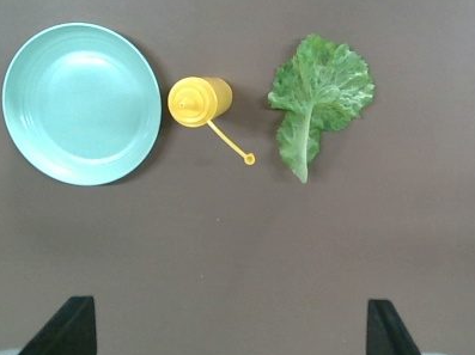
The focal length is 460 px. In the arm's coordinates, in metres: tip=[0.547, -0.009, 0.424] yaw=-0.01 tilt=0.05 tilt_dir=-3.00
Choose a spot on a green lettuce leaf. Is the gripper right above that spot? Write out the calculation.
Green lettuce leaf: at (323, 86)
Going straight down, the gripper lands at: (271, 147)
Gap right in the picture ≈ 0.064 m
Gap up in the picture ≈ 0.077 m
Picture right, in the arm's axes = (cos(yaw), sin(yaw)) = (cos(-0.01), sin(-0.01)) = (1.000, -0.010)
Picture up, in the arm's axes = (-sin(yaw), cos(yaw)) = (0.010, 1.000)
Move = gap right × picture right + gap up × picture up = 0.064 × (1.000, -0.010) + 0.077 × (0.010, 1.000) = (0.065, 0.076) m
New position = tip + move = (0.547, -0.009) + (0.065, 0.076) = (0.612, 0.067) m
Distance to move = √(0.065² + 0.076²) = 0.100 m
Lined up (within 0.02 m)? 0.100 ≥ 0.02, so no
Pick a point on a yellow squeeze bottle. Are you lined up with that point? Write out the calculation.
Yellow squeeze bottle: at (198, 98)
Going straight down, the gripper lands at: (271, 147)
Gap right in the picture ≈ -0.063 m
Gap up in the picture ≈ 0.067 m
Picture right, in the arm's axes = (cos(yaw), sin(yaw)) = (cos(-0.01), sin(-0.01)) = (1.000, -0.010)
Picture up, in the arm's axes = (-sin(yaw), cos(yaw)) = (0.010, 1.000)
Move = gap right × picture right + gap up × picture up = -0.063 × (1.000, -0.010) + 0.067 × (0.010, 1.000) = (-0.062, 0.068) m
New position = tip + move = (0.547, -0.009) + (-0.062, 0.068) = (0.485, 0.059) m
Distance to move = √((-0.062)² + 0.068²) = 0.092 m
Lined up (within 0.02 m)? 0.092 ≥ 0.02, so no
